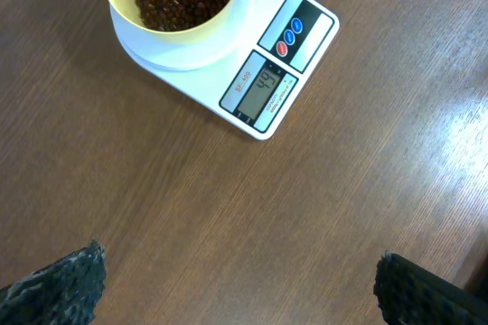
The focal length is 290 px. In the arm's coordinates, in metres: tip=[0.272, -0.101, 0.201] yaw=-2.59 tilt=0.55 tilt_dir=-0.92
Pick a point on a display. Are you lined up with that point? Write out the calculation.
Display: at (267, 80)
Spot straight below the gripper: (257, 214)
Gap right in the picture ≈ 0.011 m
Gap up in the picture ≈ 0.136 m
Picture right, in the arm's axes = (cos(yaw), sin(yaw)) = (cos(-2.59), sin(-2.59)) = (-0.852, -0.524)
Picture up, in the arm's axes = (-sin(yaw), cos(yaw)) = (0.524, -0.852)
Move = gap right × picture right + gap up × picture up = 0.011 × (-0.852, -0.524) + 0.136 × (0.524, -0.852) = (0.062, -0.122) m
Target = tip + move = (0.272, -0.101) + (0.062, -0.122) = (0.334, -0.223) m
Distance to move = √(0.062² + (-0.122)²) = 0.137 m
Lined up (within 0.02 m)? 0.137 ≥ 0.02, so no
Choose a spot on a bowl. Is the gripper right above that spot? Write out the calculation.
Bowl: at (195, 34)
Spot straight below the gripper: (257, 214)
Gap right in the picture ≈ -0.052 m
Gap up in the picture ≈ 0.156 m
Picture right, in the arm's axes = (cos(yaw), sin(yaw)) = (cos(-2.59), sin(-2.59)) = (-0.852, -0.524)
Picture up, in the arm's axes = (-sin(yaw), cos(yaw)) = (0.524, -0.852)
Move = gap right × picture right + gap up × picture up = -0.052 × (-0.852, -0.524) + 0.156 × (0.524, -0.852) = (0.126, -0.106) m
Target = tip + move = (0.272, -0.101) + (0.126, -0.106) = (0.398, -0.207) m
Distance to move = √(0.126² + (-0.106)²) = 0.165 m
Lined up (within 0.02 m)? 0.165 ≥ 0.02, so no
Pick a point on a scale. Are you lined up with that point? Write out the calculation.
Scale: at (241, 71)
Spot straight below the gripper: (257, 214)
Gap right in the picture ≈ -0.015 m
Gap up in the picture ≈ 0.143 m
Picture right, in the arm's axes = (cos(yaw), sin(yaw)) = (cos(-2.59), sin(-2.59)) = (-0.852, -0.524)
Picture up, in the arm's axes = (-sin(yaw), cos(yaw)) = (0.524, -0.852)
Move = gap right × picture right + gap up × picture up = -0.015 × (-0.852, -0.524) + 0.143 × (0.524, -0.852) = (0.088, -0.114) m
Target = tip + move = (0.272, -0.101) + (0.088, -0.114) = (0.360, -0.215) m
Distance to move = √(0.088² + (-0.114)²) = 0.144 m
Lined up (within 0.02 m)? 0.144 ≥ 0.02, so no
